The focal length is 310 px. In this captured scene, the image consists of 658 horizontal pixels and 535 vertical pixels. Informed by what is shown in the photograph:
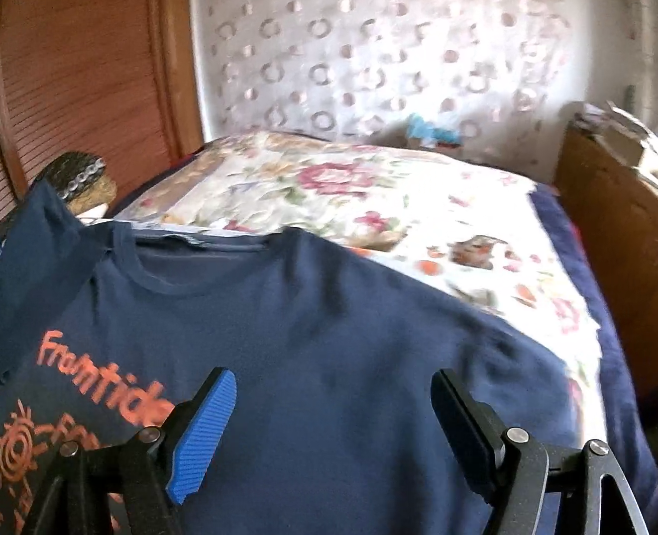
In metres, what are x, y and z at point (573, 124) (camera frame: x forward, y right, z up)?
(1.311, 1.437, 0.897)

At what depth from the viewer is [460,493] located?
0.099 metres

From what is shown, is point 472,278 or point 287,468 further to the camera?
point 472,278

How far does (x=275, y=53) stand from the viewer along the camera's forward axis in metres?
1.601

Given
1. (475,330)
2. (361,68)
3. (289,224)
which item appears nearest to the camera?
(475,330)

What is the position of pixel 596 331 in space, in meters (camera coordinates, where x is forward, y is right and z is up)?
(0.482, 0.571, -0.120)

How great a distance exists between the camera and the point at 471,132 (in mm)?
1623

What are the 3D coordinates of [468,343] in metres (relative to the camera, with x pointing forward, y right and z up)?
(0.161, 0.079, -0.041)

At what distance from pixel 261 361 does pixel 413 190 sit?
85.4 centimetres

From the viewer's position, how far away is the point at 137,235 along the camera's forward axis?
0.264m

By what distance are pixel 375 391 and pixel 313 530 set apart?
0.073m

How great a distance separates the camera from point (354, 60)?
5.074ft

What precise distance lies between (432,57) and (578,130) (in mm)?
941

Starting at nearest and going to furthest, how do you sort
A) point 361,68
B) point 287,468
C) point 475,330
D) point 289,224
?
point 287,468
point 475,330
point 289,224
point 361,68

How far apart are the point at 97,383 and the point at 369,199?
800 millimetres

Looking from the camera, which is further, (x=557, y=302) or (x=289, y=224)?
(x=289, y=224)

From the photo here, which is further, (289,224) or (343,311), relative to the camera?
(289,224)

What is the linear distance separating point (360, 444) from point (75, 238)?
0.338m

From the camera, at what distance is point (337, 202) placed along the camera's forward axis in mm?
844

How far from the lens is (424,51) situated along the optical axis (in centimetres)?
142.1

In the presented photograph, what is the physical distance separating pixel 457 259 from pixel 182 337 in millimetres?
592

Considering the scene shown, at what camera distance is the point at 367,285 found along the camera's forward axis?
20.1 cm

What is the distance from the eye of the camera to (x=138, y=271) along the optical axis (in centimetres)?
22.1
